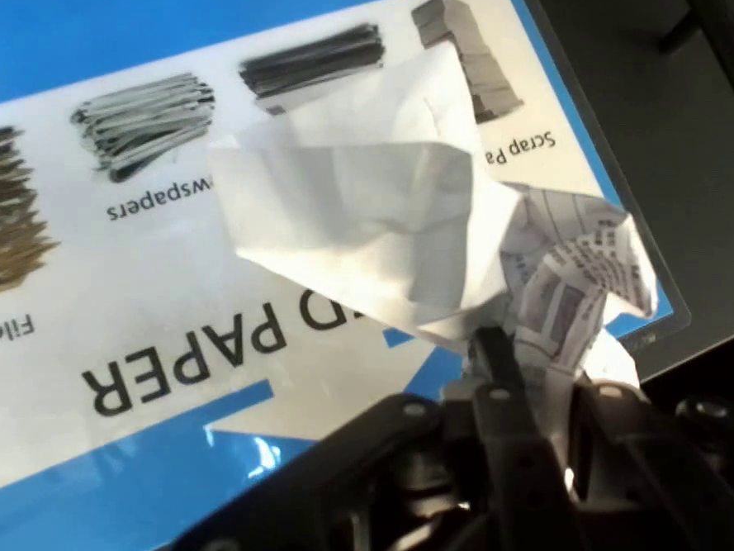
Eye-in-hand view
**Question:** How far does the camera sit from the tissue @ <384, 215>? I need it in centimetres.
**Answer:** Around 15.4 cm.

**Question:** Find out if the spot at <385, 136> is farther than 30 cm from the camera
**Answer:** no

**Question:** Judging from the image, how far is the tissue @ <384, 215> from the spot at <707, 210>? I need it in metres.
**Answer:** Around 0.181 m, point to point.

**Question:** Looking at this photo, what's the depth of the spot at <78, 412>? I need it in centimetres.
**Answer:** Looks like 21.5 cm.

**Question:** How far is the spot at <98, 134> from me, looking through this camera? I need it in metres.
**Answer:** The camera is 0.237 m from the spot at <98, 134>.

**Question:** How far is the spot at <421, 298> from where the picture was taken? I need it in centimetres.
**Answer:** It's about 15.8 cm away.

